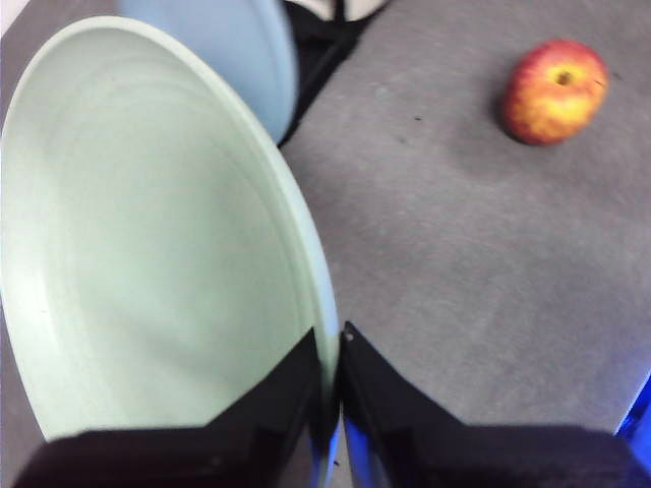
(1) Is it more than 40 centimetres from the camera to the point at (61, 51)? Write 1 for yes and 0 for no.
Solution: 0
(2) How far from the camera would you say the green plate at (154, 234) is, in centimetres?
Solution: 18 centimetres
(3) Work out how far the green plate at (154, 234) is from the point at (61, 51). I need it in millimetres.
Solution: 70 millimetres
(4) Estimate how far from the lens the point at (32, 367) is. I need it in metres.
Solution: 0.21 metres
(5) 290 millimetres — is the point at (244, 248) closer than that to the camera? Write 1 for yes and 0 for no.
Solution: 1
